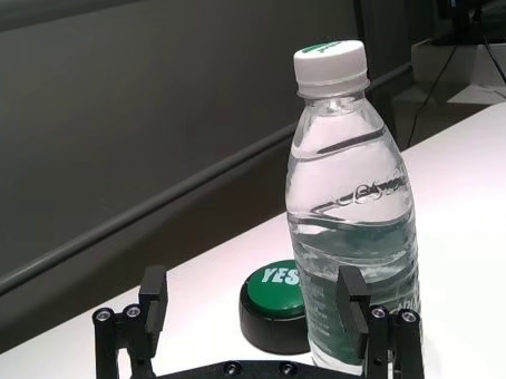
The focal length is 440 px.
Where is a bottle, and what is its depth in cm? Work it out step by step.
Pixel: (348, 194)
Opposite edges: (288, 217), (411, 195)
Size in pixels = sqrt((411 - 288)^2 + (217 - 195)^2) = 125 px
Actual size ≈ 6.0 cm
Depth = focal length * actual size / size in pixels = 440 * 6.0 / 125 = 21.1 cm
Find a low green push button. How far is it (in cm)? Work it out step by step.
Pixel: (273, 324)
Opposite edges: (266, 267), (277, 352)
Size in pixels = sqrt((277 - 266)^2 + (352 - 267)^2) = 86 px
Actual size ≈ 6.7 cm
Depth = focal length * actual size / size in pixels = 440 * 6.7 / 86 = 34.3 cm
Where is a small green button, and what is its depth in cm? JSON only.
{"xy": [273, 283], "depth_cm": 35.3}
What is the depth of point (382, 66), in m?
1.325
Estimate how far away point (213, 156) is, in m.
1.079
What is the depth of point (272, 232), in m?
0.508
